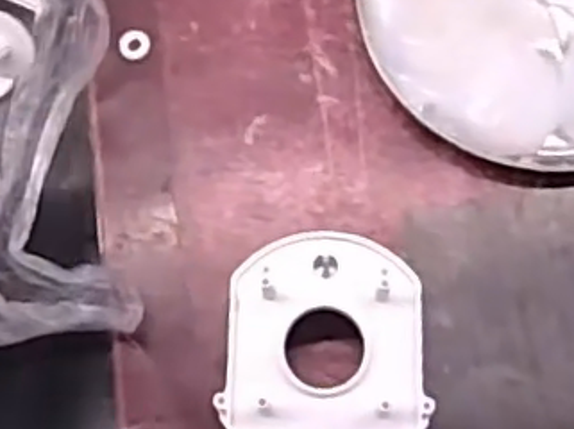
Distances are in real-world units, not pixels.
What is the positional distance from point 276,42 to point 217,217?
66 mm

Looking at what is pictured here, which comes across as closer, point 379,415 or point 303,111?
point 379,415

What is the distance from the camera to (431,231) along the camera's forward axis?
1.100 ft

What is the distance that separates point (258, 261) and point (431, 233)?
62mm

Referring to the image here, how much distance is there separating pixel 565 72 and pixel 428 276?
0.273 ft

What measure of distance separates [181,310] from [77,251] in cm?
4.0

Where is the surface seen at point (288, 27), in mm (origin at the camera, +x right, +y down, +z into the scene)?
(1, -66, 353)

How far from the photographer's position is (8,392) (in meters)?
0.34

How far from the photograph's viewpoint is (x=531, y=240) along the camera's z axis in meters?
0.33

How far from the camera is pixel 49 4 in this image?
33.7cm

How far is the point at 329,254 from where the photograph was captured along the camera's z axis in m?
0.31

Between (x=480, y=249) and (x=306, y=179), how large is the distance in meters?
0.06

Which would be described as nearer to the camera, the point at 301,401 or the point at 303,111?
the point at 301,401

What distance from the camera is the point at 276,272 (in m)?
0.31

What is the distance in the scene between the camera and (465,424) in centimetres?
32.3

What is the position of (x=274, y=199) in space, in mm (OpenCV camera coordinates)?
(-4, -5, 341)

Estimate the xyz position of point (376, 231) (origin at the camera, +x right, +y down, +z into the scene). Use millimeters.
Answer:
(30, 6, 336)

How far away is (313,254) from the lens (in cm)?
31.1

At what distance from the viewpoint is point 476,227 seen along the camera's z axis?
33.5cm

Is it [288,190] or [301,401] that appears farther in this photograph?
[288,190]

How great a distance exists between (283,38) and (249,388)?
12.5 cm
